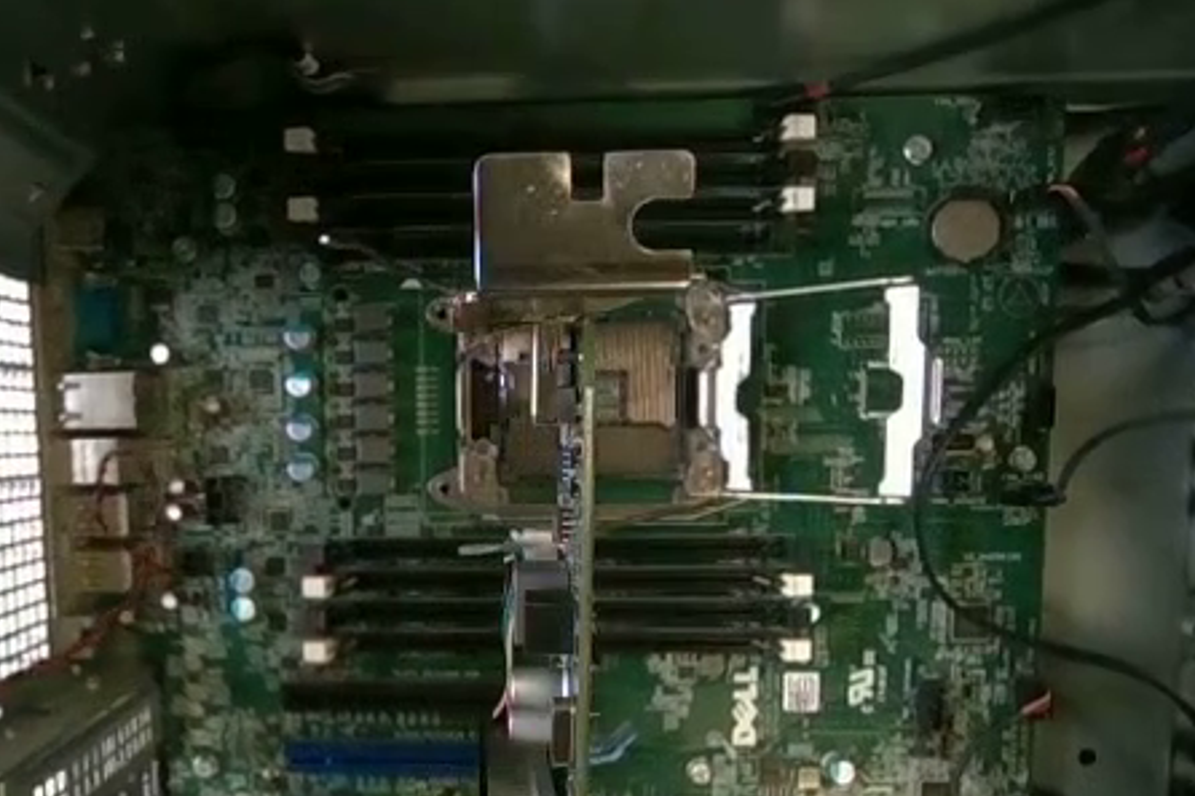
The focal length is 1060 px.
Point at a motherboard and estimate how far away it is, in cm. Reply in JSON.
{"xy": [298, 467], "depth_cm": 33.4}
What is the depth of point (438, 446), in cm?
33.7
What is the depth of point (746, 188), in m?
0.319
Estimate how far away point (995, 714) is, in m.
0.334
